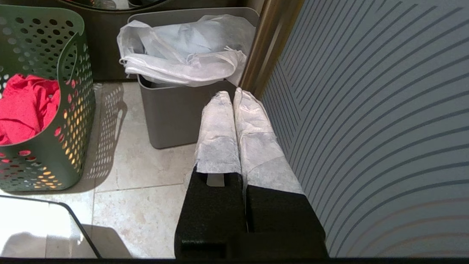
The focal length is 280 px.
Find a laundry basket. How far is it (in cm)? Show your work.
Pixel: (4, 41)
Endpoints: (14, 6), (14, 191)
Apparent size = 191 - 6 = 185 px
Actual size ~ 44.7 cm
Distance = focal length * actual size / apparent size = 280 * 44.7 / 185 = 67.7 cm
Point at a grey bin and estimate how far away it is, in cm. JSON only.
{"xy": [175, 103], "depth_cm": 63.9}
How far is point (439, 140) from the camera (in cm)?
20.7
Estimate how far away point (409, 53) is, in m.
0.229
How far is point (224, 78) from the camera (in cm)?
54.0
